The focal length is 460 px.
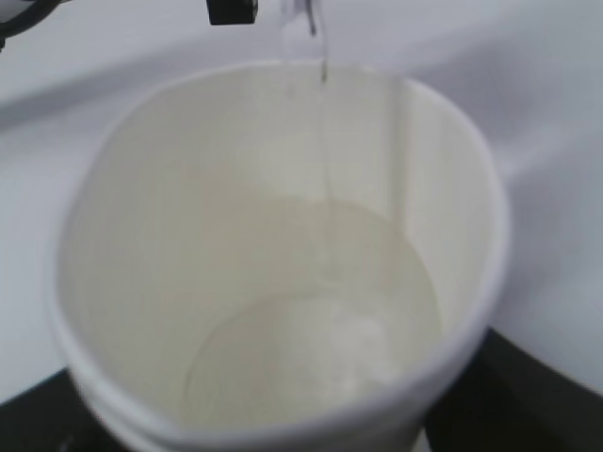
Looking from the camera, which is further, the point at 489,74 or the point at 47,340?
the point at 489,74

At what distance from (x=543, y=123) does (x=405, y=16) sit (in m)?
0.195

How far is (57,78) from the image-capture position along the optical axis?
1.430 feet

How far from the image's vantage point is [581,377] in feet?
0.529

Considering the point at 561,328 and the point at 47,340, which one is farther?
the point at 47,340

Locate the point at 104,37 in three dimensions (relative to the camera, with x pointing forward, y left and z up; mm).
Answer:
(503, 215, 185)

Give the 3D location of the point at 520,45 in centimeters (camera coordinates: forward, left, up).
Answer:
(33.8, -15.7, 11.8)

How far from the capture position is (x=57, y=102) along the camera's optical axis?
0.396m

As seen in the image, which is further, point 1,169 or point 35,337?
point 1,169

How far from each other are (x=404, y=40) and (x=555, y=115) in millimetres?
149

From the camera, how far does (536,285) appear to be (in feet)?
0.625

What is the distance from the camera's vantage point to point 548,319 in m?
0.179

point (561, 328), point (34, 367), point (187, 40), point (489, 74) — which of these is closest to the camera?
point (561, 328)

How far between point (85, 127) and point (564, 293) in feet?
1.093

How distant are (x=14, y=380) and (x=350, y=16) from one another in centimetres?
38.4

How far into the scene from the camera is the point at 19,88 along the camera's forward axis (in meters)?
0.433

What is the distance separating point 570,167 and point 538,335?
0.346 feet

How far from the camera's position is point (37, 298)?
0.752 ft

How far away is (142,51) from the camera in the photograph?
45.3 cm

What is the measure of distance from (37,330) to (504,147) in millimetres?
255

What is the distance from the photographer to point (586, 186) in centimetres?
22.6

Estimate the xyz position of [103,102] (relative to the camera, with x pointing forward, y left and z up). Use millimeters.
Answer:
(383, 165, 88)

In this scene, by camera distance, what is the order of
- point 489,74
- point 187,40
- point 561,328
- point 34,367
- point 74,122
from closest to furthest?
point 561,328
point 34,367
point 489,74
point 74,122
point 187,40
